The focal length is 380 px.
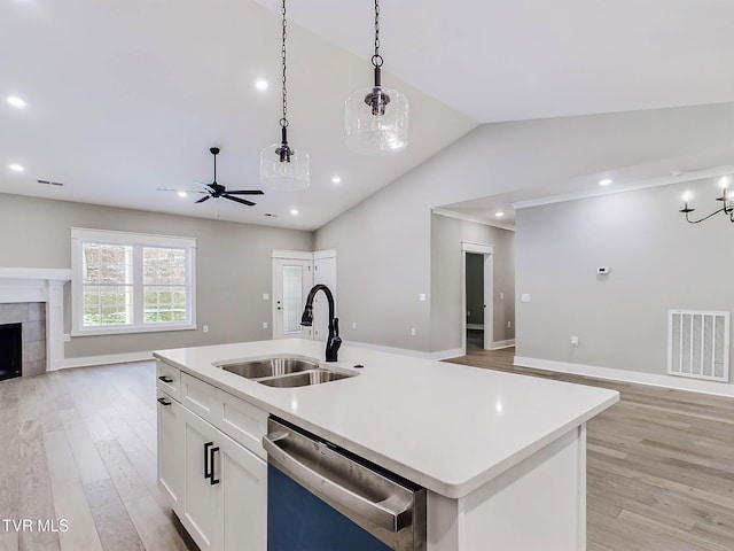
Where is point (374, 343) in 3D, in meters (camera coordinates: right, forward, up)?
(0.14, 7.23, -1.28)

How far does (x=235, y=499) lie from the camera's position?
1.41 metres

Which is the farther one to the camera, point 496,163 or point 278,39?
point 496,163

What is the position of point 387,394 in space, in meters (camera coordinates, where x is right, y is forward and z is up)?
(0.07, 1.30, -0.40)

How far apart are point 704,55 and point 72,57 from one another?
5.09 meters

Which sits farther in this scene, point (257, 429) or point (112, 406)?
point (112, 406)

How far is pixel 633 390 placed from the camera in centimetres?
445

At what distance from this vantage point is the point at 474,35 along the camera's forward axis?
3.11 metres

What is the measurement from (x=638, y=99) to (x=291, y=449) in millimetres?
4569

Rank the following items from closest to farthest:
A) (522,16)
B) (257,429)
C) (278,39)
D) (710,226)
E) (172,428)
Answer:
(257,429)
(172,428)
(522,16)
(278,39)
(710,226)

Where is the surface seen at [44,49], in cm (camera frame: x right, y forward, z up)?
(-271, 323, 189)

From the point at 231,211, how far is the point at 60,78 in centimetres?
378

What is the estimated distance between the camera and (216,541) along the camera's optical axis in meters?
1.53

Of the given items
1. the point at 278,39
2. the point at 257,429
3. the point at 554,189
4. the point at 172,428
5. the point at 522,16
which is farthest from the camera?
the point at 554,189

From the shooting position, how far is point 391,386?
1.42 m

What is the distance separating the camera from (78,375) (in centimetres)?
551

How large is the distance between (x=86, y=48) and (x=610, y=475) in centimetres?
519

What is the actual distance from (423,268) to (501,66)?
3378 mm

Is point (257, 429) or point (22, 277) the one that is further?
point (22, 277)

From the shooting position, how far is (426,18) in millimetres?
3027

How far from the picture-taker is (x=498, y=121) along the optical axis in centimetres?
523

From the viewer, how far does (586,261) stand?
5312 mm

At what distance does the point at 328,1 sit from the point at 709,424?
4.81m
